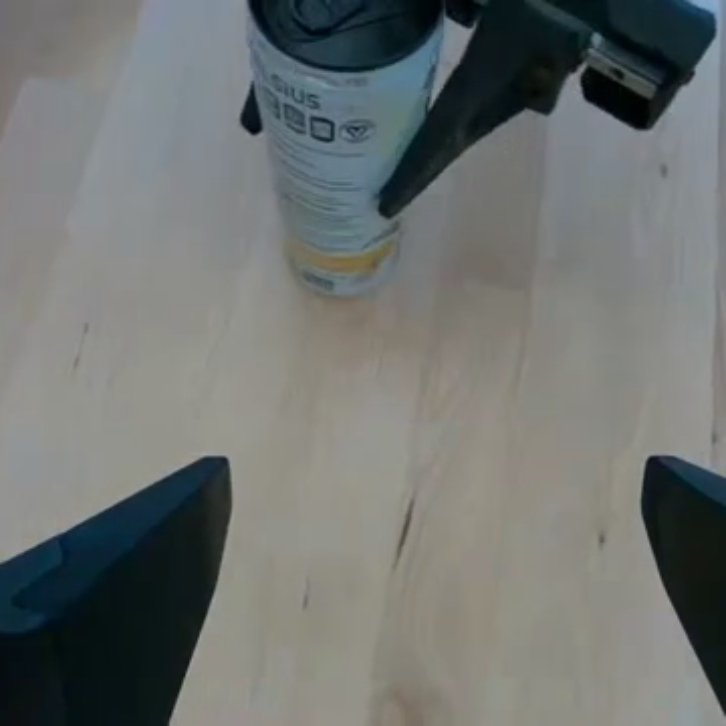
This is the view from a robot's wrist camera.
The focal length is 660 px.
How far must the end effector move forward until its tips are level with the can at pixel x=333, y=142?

4.7 inches

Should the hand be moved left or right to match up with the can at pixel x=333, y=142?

left

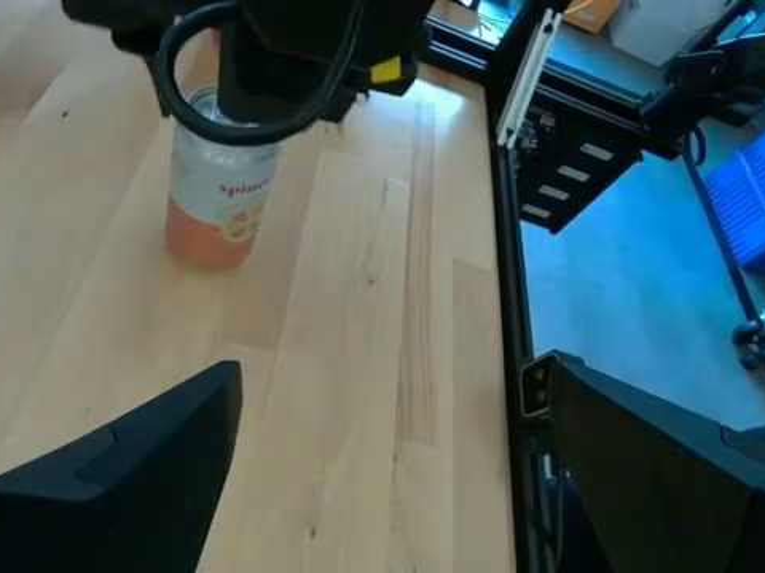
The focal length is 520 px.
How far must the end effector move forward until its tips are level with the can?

8.8 inches

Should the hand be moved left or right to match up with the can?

left

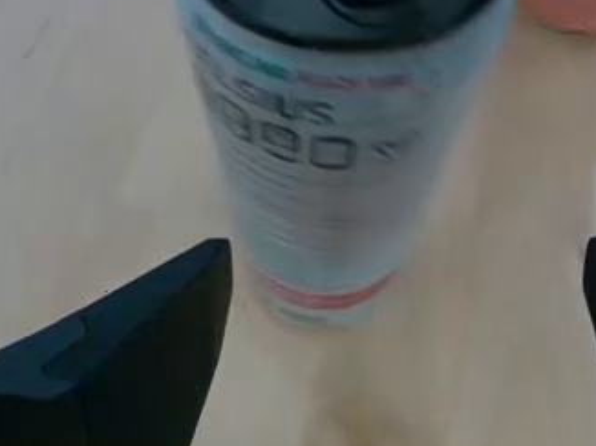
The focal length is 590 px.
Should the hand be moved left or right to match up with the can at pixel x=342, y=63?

left

